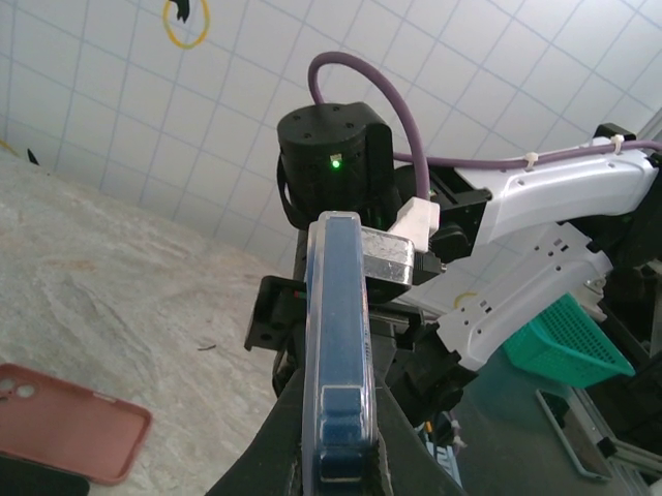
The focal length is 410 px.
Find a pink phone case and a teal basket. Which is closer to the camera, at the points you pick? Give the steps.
Pink phone case: at (58, 424), depth ≈ 36.1 cm
Teal basket: at (566, 335), depth ≈ 96.1 cm
Depths: 36.1 < 96.1
Closer to the camera: pink phone case
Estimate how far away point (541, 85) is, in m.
0.65
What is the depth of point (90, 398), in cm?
39.1
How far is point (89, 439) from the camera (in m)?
0.36
